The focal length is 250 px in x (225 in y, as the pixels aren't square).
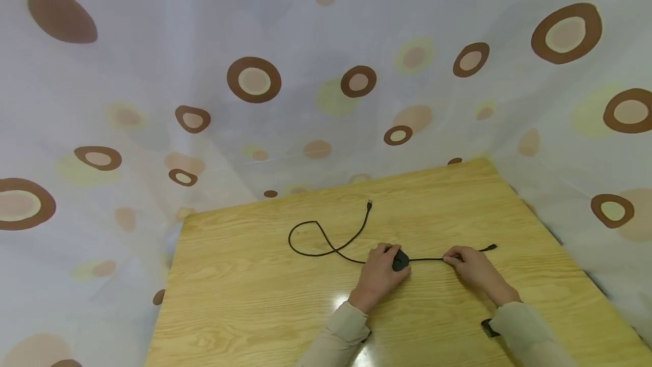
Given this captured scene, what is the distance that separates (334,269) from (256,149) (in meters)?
0.387

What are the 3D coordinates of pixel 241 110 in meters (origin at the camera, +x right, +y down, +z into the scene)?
(-0.166, -0.173, 0.536)

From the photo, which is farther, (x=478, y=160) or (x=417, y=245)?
(x=478, y=160)

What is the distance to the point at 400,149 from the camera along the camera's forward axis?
710mm

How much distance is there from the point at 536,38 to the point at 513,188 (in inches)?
15.71

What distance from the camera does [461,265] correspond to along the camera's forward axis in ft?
1.728

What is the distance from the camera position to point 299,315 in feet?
1.885

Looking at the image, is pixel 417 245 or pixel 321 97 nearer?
pixel 321 97

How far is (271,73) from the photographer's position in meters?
0.483

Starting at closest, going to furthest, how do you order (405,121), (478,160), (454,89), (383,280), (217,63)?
(217,63)
(383,280)
(454,89)
(405,121)
(478,160)

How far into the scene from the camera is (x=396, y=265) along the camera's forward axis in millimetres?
572

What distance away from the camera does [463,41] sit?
0.484 meters

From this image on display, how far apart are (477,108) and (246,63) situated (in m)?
0.534

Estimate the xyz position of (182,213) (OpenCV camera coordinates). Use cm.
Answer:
(-44.2, 10.3, 81.1)

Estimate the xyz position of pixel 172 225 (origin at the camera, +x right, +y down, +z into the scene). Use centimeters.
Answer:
(-45.4, 14.1, 77.6)

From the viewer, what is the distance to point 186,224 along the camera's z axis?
2.673 feet

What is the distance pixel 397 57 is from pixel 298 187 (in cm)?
47.1

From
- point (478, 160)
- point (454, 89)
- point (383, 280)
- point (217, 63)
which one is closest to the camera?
point (217, 63)

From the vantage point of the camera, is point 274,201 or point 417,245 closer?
point 417,245

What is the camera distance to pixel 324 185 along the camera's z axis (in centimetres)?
79.9

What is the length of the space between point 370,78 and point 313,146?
0.748 feet

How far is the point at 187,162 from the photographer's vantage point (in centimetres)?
63.7

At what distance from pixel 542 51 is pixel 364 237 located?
56.4 centimetres
